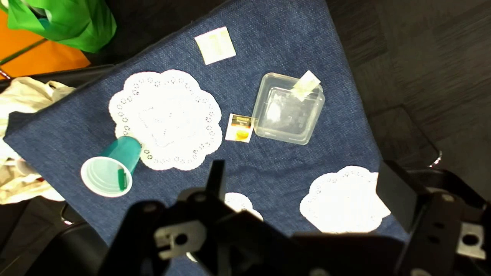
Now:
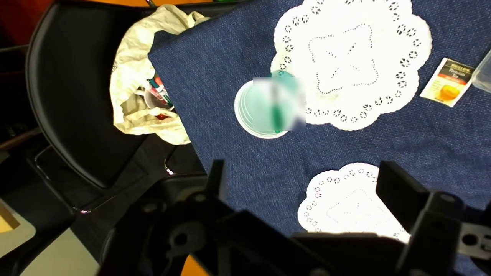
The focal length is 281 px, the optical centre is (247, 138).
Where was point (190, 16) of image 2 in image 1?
[47, 85]
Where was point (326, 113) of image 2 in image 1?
[169, 160]
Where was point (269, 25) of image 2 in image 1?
[104, 105]
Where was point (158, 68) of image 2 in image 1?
[16, 149]
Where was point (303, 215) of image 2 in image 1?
hidden
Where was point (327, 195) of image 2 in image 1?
hidden
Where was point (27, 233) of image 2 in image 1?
out of view
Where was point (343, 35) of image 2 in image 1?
[160, 106]
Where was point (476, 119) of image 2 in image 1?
[265, 147]
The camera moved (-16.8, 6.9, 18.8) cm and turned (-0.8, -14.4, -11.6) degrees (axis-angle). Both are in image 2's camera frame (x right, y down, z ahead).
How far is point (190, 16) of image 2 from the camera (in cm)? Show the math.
Same point in image 1: (47, 85)
Lens distortion: small
Corrected for the turn = (47, 85) rotated by (0.8, 14.4, 11.6) degrees = (151, 60)
Disparity in y = 60 - 16 = 44 px
Pixels from centre = 60 - 138 = -78 px
Depth = (focal length * move down - pixels from centre * move ahead) / disparity = (281 * 6.9 - (-78) * 18.8) / 44 = (1938.9 - (-1466.4)) / 44 = 3405.3 / 44 = 77.4 cm
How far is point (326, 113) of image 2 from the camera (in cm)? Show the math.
Same point in image 1: (169, 160)
Lens distortion: small
Corrected for the turn = (169, 160) rotated by (0.8, 14.4, 11.6) degrees = (239, 147)
Disparity in x = 239 - 326 = -87 px
Pixels from centre = 239 - 247 = -8 px
Depth = (focal length * move right - pixels from centre * move ahead) / disparity = (281 * (-16.8) - (-8) * 18.8) / (-87) = (-4720.8 - (-150.4)) / (-87) = -4570.4 / (-87) = 52.5 cm
